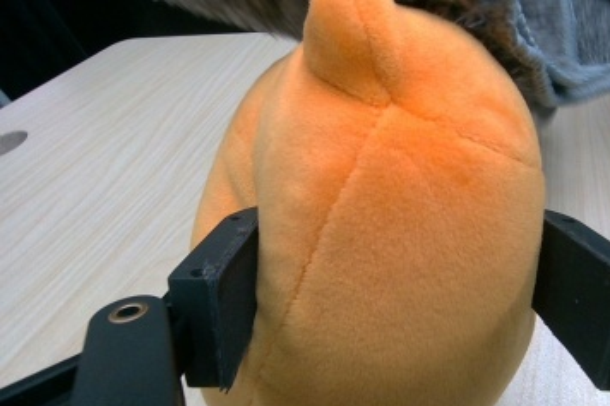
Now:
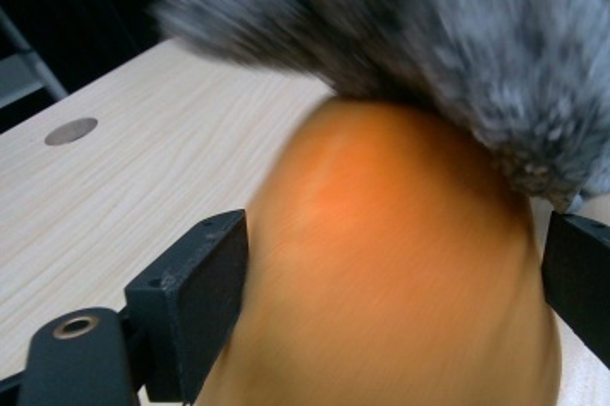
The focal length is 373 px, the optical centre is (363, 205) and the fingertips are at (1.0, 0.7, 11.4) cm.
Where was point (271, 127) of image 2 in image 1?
[213, 127]
